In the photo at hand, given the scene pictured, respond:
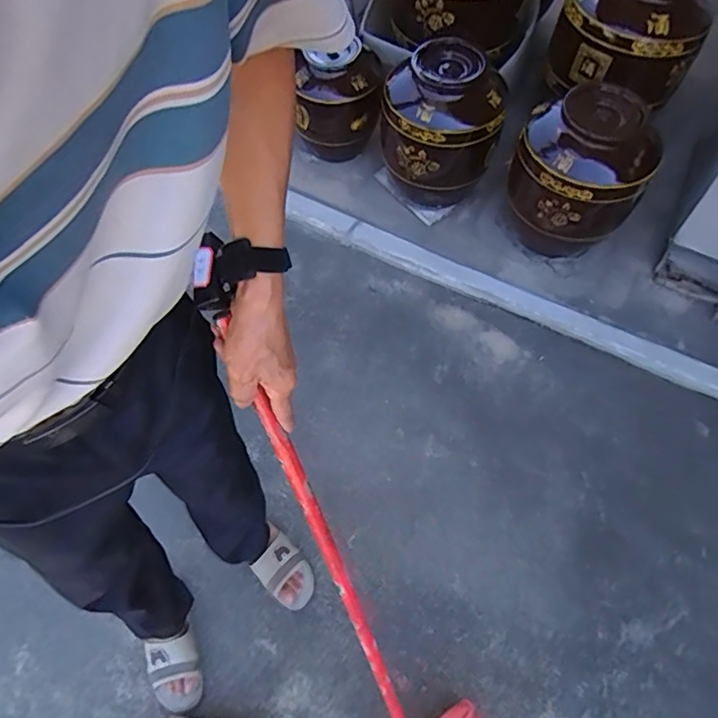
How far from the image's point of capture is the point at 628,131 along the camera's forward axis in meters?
1.35

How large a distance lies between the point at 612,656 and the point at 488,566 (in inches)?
11.66

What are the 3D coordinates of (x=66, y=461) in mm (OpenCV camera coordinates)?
(-300, 105, 550)

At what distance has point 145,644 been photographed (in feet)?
3.61

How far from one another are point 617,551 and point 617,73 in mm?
1319

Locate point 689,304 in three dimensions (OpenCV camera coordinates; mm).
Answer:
(932, -155, 1517)

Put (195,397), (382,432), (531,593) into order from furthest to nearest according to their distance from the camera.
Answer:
(382,432) > (531,593) > (195,397)

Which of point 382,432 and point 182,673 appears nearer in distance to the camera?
point 182,673

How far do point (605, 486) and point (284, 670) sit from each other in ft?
2.77

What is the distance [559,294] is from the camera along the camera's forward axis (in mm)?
1566

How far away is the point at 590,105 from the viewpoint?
135.3 centimetres

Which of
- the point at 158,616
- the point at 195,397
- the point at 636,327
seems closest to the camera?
the point at 195,397

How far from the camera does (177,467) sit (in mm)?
721

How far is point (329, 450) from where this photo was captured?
1.33m

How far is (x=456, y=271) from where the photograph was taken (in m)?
1.60

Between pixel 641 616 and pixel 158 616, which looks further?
pixel 641 616

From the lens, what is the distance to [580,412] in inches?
54.73

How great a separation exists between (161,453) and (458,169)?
49.31 inches

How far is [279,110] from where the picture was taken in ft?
1.43

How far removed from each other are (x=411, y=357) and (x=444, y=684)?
0.77m

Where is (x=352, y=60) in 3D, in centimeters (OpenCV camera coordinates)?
(-1.8, -87.7, 158.1)

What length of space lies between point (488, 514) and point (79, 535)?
0.93m

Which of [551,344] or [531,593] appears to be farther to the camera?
[551,344]
